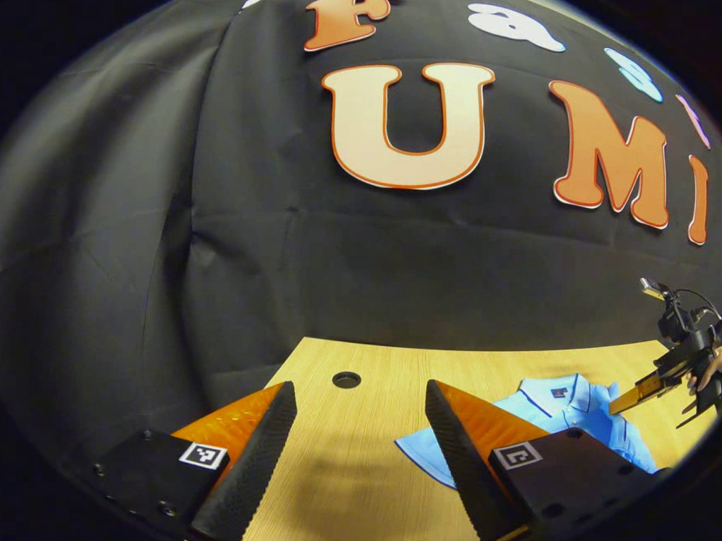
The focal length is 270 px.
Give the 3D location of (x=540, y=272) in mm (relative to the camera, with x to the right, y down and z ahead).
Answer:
(287, 1, 356)

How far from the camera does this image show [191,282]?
0.475 m

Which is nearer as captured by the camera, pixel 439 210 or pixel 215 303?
pixel 439 210

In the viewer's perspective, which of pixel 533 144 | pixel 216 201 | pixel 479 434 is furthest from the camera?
pixel 216 201

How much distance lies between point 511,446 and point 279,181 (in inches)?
18.66

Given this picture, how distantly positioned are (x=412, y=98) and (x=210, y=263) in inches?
20.11

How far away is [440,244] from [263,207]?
12.11 inches

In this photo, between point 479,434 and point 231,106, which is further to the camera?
point 231,106

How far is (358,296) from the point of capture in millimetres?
454

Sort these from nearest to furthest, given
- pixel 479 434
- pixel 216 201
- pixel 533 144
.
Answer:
pixel 479 434
pixel 533 144
pixel 216 201

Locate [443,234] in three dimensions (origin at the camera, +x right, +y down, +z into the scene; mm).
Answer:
(126, -64, 392)

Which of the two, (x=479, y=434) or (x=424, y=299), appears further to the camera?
(x=424, y=299)

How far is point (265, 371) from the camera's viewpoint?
1.717 ft

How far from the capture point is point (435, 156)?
36.0cm

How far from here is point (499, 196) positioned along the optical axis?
35.0cm

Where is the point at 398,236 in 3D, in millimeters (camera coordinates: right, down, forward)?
(59, -61, 415)

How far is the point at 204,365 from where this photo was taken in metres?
0.501

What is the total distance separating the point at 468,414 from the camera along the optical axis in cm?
9.4

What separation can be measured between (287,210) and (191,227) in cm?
22.4

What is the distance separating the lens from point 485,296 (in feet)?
1.289

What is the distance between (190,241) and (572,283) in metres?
0.720

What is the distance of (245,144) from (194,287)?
1.121ft

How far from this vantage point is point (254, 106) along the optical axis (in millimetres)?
385
